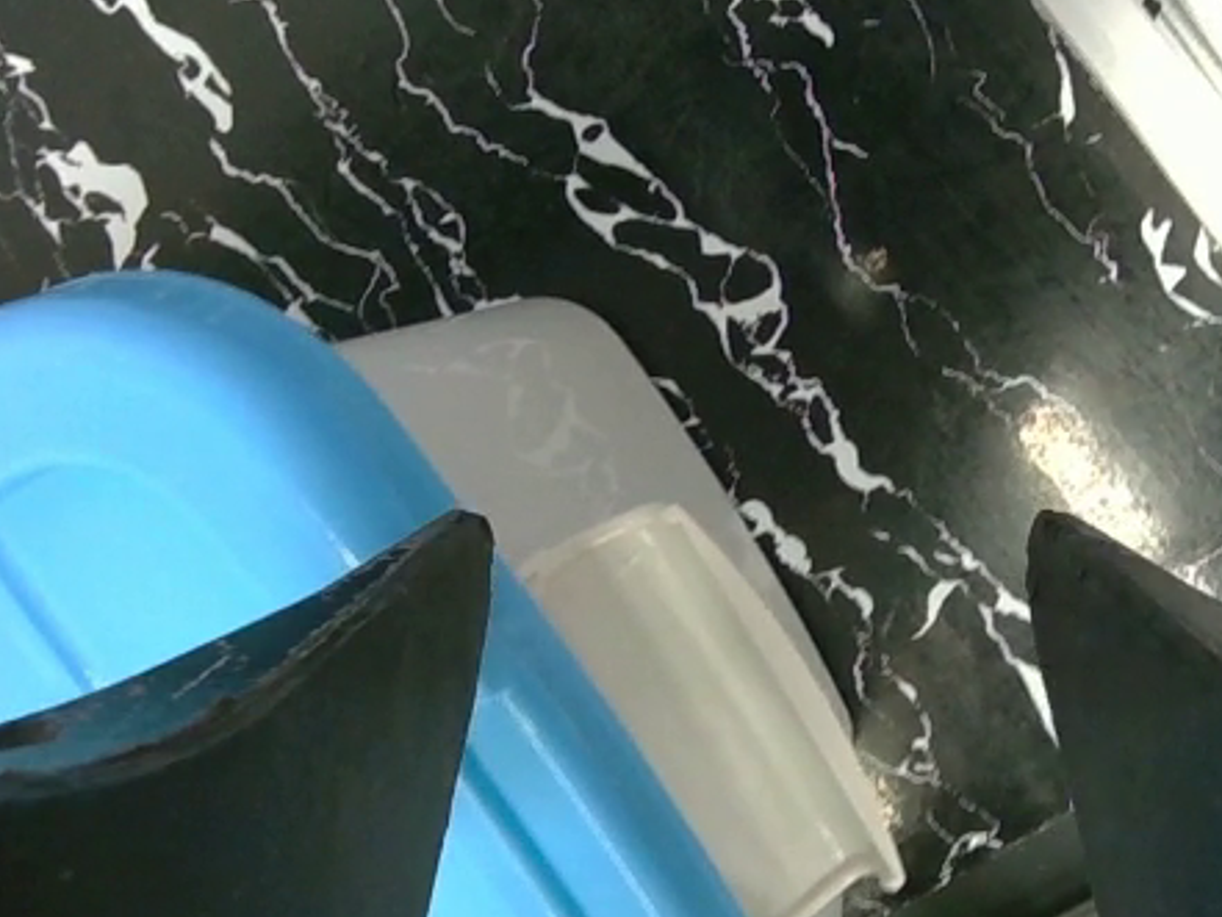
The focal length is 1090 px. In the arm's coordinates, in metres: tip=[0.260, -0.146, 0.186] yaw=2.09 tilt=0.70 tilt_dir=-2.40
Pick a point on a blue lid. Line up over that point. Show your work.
Blue lid: at (139, 441)
Where the gripper would land: (881, 351)
Gap right in the picture ≈ -0.083 m
Gap up in the picture ≈ 0.015 m (as if seen from straight overhead; perspective puts the point's pixel below the landing spot)
Picture right, in the arm's axes = (cos(yaw), sin(yaw)) = (cos(2.09), sin(2.09)) = (-0.496, 0.868)
Picture up, in the arm's axes = (-sin(yaw), cos(yaw)) = (-0.868, -0.496)
Move = gap right × picture right + gap up × picture up = -0.083 × (-0.496, 0.868) + 0.015 × (-0.868, -0.496) = (0.028, -0.079) m
Target = tip + move = (0.260, -0.146) + (0.028, -0.079) = (0.288, -0.225) m
Length of the move = √(0.028² + (-0.079)²) = 0.084 m
Lined up before moving (within 0.02 m)? 0.084 ≥ 0.02, so no
